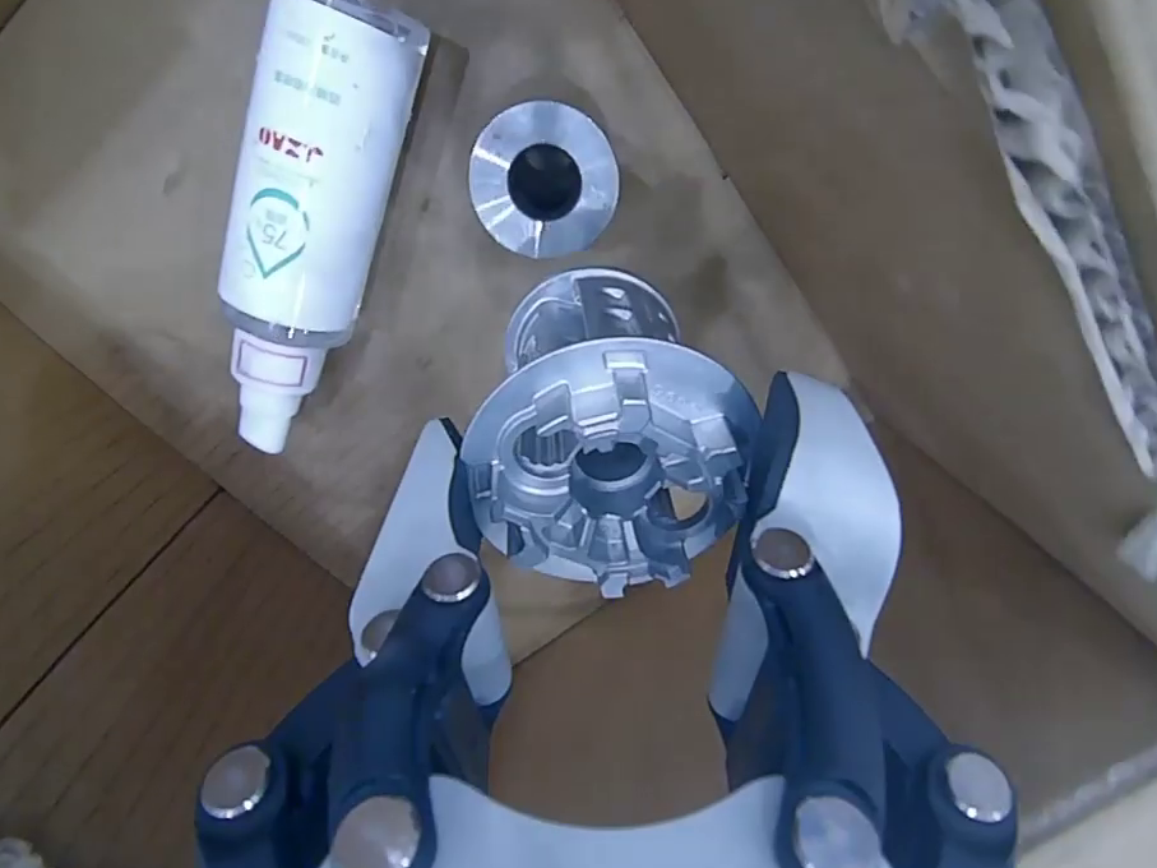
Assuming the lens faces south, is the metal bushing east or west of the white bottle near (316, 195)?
west
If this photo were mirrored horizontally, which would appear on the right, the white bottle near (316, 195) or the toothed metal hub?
the white bottle
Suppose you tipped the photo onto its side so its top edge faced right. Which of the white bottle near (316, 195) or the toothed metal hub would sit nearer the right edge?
the white bottle
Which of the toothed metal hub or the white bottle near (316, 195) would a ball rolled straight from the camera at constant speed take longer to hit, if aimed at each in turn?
the white bottle
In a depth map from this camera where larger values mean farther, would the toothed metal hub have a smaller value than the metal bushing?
yes
